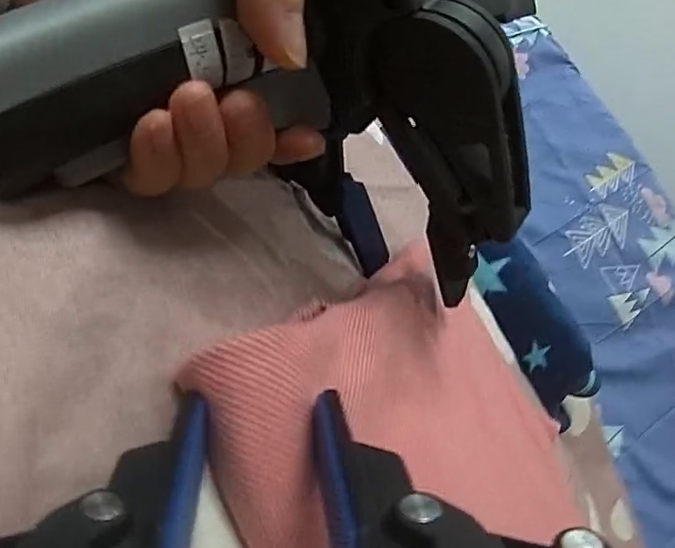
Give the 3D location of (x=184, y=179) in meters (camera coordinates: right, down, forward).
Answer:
(-0.039, -0.025, 0.133)

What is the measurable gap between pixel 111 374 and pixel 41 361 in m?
0.017

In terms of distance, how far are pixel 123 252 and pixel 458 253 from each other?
0.433 ft

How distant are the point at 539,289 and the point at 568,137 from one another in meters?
0.736

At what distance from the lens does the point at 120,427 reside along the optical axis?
10.2 cm

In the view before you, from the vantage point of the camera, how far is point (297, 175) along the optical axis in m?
0.229

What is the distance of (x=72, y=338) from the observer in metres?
0.104

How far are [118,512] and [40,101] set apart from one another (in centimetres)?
8.1

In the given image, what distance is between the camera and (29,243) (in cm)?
10.5

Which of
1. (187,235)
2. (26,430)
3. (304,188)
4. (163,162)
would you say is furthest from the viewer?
(304,188)

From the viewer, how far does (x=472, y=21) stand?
0.135 m

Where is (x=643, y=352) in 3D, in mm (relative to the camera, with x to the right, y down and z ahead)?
(655, 164, 1003)

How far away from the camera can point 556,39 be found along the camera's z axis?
1195mm

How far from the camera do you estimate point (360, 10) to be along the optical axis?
5.31 inches

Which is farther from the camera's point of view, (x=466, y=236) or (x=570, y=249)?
(x=570, y=249)

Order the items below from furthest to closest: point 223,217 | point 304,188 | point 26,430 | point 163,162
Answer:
point 304,188
point 223,217
point 163,162
point 26,430

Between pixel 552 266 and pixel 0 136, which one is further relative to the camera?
pixel 552 266

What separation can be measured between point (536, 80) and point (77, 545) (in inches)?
49.23

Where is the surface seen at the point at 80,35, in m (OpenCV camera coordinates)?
(-0.053, -0.051, 0.097)

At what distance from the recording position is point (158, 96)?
116 mm

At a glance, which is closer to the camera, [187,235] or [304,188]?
[187,235]

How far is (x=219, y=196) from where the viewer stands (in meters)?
0.183
